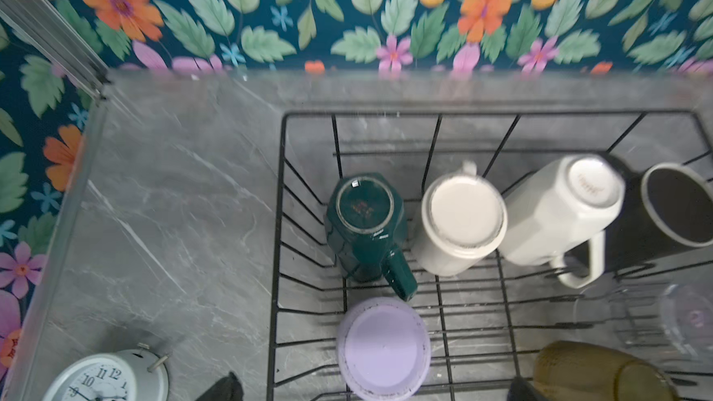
Question: The teal mug at <366, 213> vs. the black mug at <668, 221>: which is farther from the gripper fingertips?
Answer: the black mug

Question: To place the teal mug at <366, 213> at the lilac tumbler, would a person move it down or up in the picture?
Answer: down

Question: From the viewpoint of the camera, is the black mug at <668, 221> to the right or left of the lilac tumbler?
Answer: right

